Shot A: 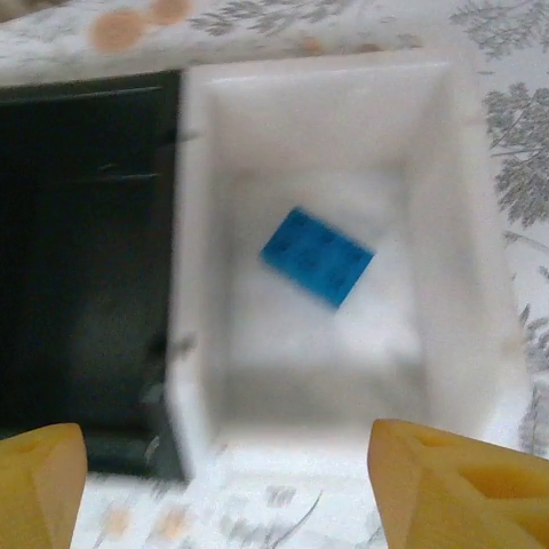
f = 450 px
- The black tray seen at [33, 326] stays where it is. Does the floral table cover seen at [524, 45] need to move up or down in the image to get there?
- Down.
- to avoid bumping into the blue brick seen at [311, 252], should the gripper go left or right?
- Left.
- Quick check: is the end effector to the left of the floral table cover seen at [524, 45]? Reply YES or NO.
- YES.
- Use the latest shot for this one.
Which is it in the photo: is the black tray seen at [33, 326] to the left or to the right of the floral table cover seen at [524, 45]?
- Left.
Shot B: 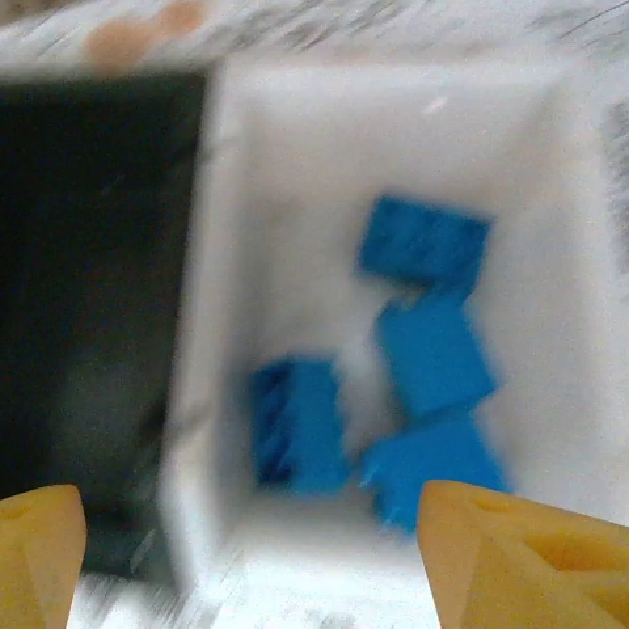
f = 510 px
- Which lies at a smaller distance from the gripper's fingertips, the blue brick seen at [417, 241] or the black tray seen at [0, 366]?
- The blue brick.
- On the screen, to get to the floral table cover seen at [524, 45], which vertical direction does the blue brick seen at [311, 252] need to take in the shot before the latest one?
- Up.
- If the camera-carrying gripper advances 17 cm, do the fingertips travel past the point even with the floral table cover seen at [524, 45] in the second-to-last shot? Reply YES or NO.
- NO.
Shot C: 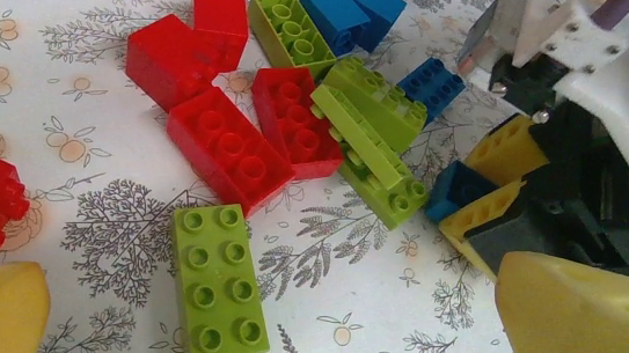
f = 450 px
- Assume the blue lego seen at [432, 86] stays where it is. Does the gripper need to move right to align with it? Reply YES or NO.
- YES.
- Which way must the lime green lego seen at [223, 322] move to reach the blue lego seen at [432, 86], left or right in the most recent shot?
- Right.
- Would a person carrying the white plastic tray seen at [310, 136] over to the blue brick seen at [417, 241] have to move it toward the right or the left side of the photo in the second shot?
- Right.
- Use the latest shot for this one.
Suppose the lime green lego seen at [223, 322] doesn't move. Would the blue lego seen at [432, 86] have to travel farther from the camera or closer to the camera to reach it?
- Closer.
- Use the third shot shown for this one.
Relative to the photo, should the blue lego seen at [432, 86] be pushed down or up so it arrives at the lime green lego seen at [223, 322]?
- Down.
